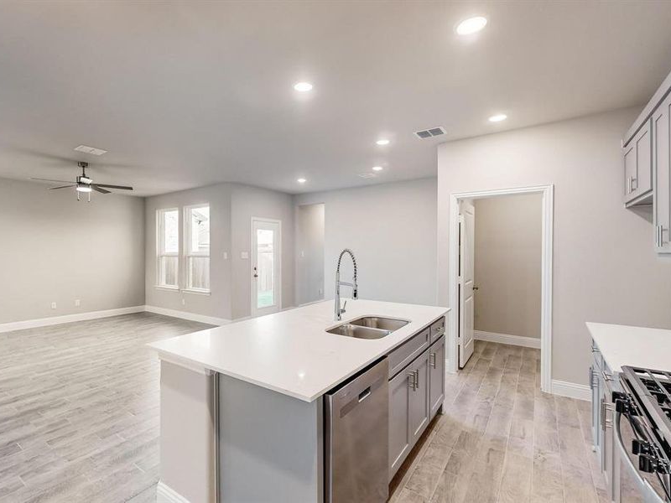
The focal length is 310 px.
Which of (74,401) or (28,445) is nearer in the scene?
(28,445)

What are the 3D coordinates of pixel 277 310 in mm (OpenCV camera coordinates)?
(-1292, 1319, 7021)

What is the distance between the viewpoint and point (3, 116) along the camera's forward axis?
119 inches

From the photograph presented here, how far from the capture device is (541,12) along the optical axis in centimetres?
168

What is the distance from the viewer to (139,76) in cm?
236

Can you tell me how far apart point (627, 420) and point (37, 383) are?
16.6 ft

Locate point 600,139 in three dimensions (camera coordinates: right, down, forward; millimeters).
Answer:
(2496, -1054, 2912)

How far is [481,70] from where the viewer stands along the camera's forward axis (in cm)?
225

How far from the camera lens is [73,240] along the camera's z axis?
656 cm

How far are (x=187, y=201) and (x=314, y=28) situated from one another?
5863 mm

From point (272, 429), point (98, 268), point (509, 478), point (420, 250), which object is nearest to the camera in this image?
point (272, 429)

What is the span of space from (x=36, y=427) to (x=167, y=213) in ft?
18.2

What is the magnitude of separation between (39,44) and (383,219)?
508 centimetres

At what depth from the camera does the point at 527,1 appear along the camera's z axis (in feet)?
5.27

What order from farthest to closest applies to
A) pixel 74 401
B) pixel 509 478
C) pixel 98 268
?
pixel 98 268
pixel 74 401
pixel 509 478

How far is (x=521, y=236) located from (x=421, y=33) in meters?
3.91

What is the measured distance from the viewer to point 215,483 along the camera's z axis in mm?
1610

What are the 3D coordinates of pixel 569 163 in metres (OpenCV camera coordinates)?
(2.32, -0.87, 3.06)

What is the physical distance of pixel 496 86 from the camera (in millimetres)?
2458

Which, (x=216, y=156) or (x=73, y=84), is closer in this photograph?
(x=73, y=84)

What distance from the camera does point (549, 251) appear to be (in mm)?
3156

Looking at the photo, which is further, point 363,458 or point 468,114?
point 468,114

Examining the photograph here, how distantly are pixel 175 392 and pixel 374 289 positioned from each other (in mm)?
4797
